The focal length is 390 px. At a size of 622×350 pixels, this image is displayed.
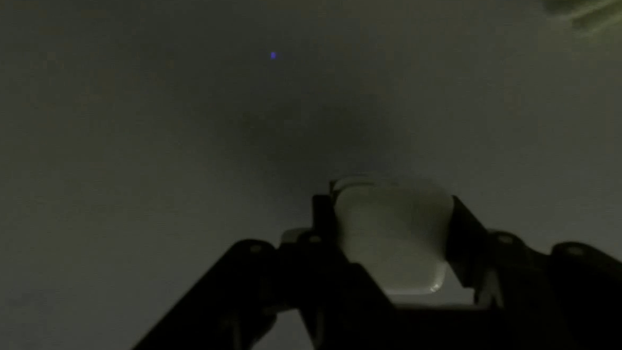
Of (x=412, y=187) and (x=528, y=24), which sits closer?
(x=412, y=187)

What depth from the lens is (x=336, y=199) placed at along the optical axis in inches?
5.82

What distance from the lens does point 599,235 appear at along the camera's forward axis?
7.67 inches

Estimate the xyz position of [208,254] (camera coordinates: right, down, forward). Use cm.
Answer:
(-5.2, 4.1, 19.8)

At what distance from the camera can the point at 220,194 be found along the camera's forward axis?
18.9 centimetres

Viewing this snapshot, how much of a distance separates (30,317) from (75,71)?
134 mm

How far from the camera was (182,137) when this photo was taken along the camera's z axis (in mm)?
181

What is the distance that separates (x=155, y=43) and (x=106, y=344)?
16.2 centimetres

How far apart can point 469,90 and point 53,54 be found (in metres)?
0.184

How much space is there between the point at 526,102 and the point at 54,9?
0.210 m

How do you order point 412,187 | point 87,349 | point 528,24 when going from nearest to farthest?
point 412,187 < point 528,24 < point 87,349

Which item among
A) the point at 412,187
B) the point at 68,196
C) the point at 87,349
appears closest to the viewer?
the point at 412,187

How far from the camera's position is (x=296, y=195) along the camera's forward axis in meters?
0.189

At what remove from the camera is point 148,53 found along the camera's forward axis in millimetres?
171

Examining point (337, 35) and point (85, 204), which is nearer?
point (337, 35)

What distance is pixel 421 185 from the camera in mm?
149

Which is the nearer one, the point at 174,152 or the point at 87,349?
the point at 174,152

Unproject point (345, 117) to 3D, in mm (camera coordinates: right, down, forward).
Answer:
(16, -27, 179)

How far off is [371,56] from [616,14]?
10.1 centimetres

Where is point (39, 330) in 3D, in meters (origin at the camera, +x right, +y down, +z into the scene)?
(-0.146, 0.083, 0.211)

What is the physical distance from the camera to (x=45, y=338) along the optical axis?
0.697ft

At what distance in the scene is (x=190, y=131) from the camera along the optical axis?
180mm

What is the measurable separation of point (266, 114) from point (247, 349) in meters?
0.103
